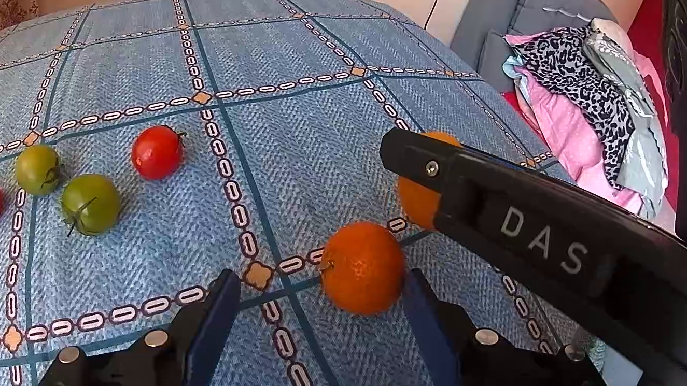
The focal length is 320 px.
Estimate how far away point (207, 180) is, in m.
0.163
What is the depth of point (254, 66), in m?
0.237
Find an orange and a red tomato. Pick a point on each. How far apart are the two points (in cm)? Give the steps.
Orange: pixel (364, 263), depth: about 11.7 cm
Red tomato: pixel (156, 148), depth: about 14.3 cm
Gap across the image: about 10.8 cm
Depth gap = 14.3 - 11.7 = 2.6 cm
Straight-line distance = sqrt(gap across the image^2 + depth gap^2) = sqrt(10.8^2 + 2.6^2) = 11.1 cm
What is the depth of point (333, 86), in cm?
23.7
